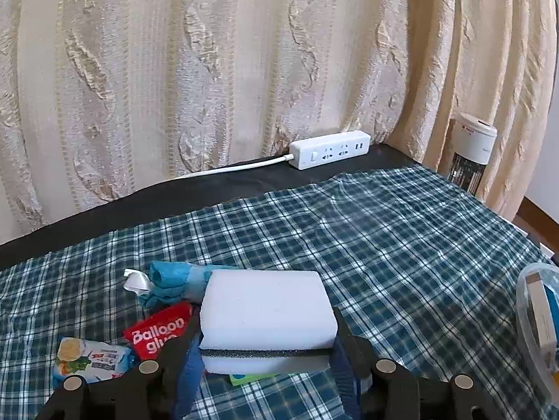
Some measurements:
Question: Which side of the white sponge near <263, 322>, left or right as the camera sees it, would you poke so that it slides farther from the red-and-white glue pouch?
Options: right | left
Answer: left

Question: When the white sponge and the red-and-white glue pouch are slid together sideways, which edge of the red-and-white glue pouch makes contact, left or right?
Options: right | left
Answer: right

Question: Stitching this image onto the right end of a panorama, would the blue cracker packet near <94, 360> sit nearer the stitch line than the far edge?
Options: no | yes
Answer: yes

